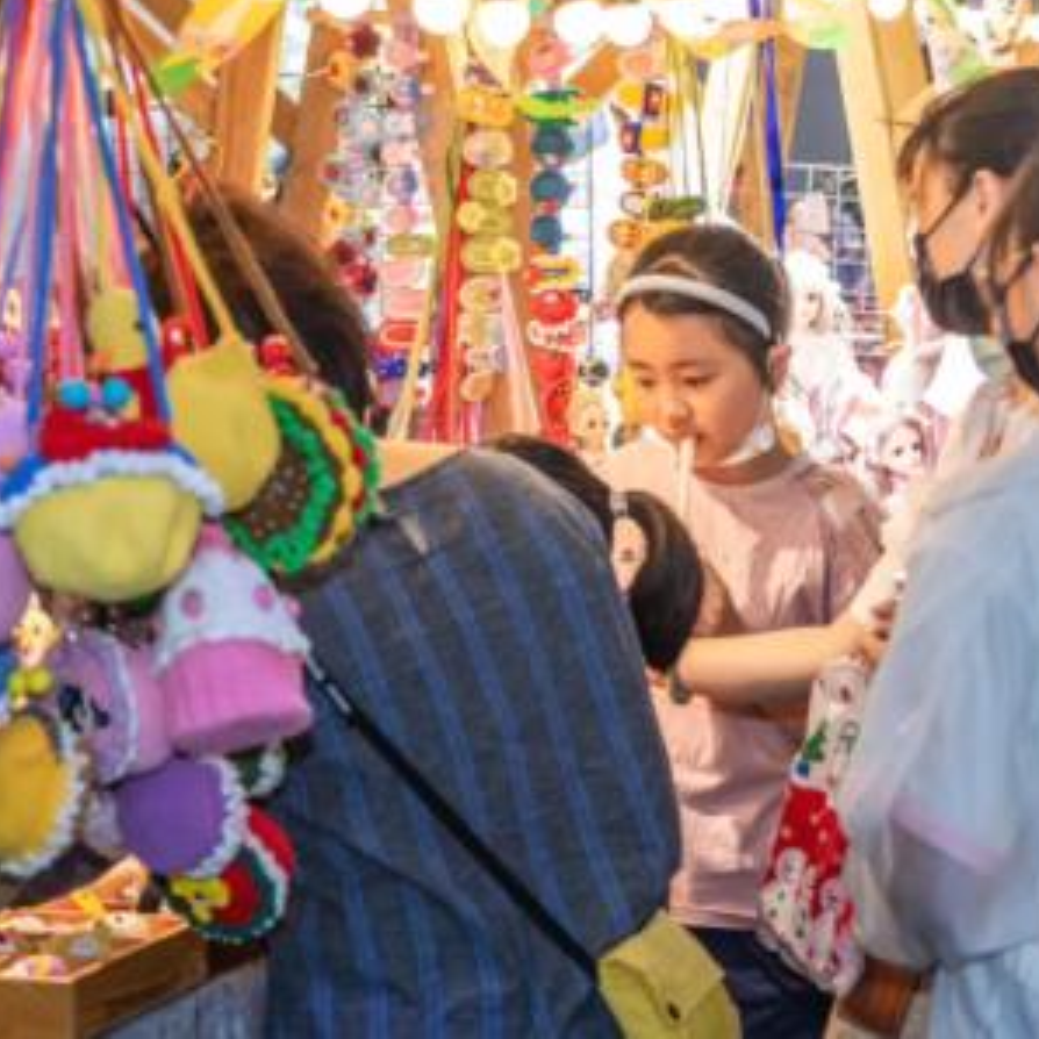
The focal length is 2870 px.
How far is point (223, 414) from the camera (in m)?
2.084
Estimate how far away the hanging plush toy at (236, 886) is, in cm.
220.9
